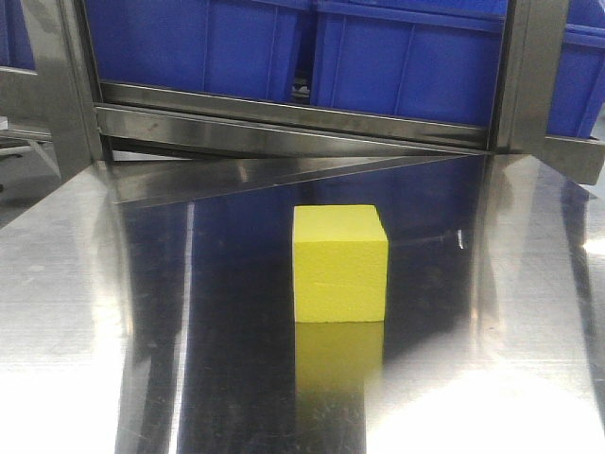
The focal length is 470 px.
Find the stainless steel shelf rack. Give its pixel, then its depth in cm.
(71, 139), 65.8 cm
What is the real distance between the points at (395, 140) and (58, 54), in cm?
48.0
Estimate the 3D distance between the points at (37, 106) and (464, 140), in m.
0.643
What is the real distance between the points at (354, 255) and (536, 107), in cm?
49.4
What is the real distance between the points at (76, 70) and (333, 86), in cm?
36.3
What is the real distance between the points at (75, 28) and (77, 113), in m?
0.108
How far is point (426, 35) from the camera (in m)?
0.685
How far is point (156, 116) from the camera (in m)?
0.678
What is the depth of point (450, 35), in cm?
68.3
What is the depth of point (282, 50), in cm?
71.5
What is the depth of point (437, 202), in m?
0.771
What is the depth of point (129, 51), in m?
0.713
